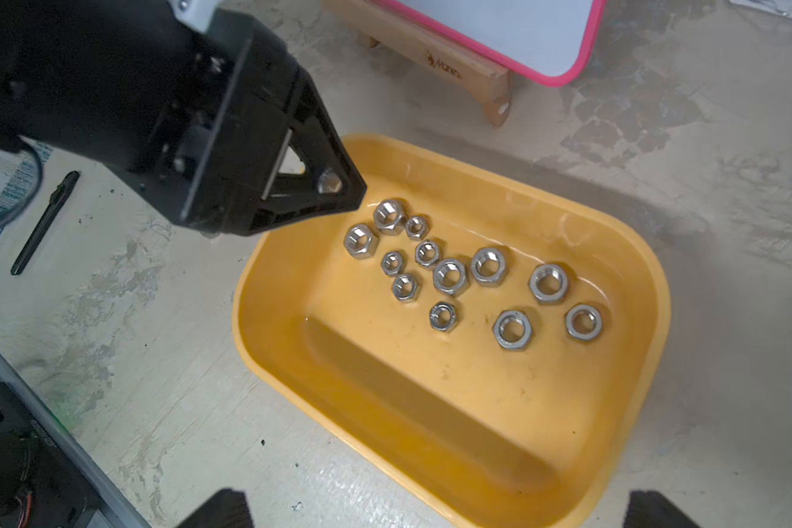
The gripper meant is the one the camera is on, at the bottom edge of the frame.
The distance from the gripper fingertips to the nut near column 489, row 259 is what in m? 0.212m
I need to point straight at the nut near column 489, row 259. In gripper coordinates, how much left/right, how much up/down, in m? right 0.036m, down 0.026m
